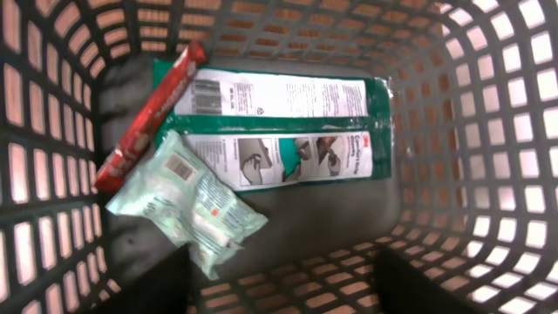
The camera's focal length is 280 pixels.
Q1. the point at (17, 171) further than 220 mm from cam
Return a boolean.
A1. false

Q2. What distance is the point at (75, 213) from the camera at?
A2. Around 192 mm.

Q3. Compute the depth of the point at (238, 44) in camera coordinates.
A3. Approximately 273 mm.

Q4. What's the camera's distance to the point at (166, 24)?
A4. It's about 230 mm away.

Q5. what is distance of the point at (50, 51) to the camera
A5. Its depth is about 164 mm.

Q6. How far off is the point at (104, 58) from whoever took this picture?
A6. I'd estimate 239 mm.

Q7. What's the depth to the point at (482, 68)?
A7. It's 273 mm away.

